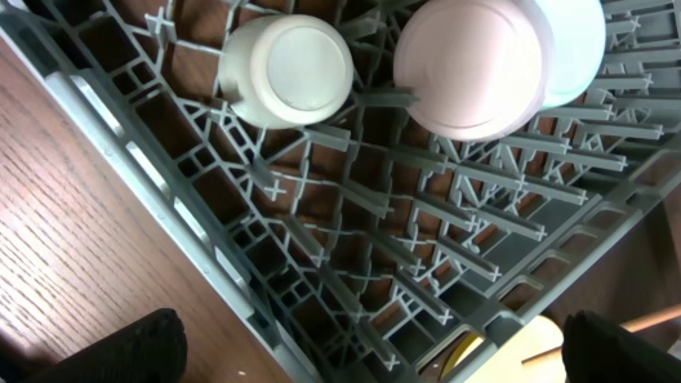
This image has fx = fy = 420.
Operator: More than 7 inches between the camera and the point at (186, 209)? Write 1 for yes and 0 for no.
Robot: 1
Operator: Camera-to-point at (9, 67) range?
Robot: About 10.8 inches.
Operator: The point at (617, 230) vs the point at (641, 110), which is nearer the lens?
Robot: The point at (617, 230).
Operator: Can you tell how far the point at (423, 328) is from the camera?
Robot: About 15.5 inches.
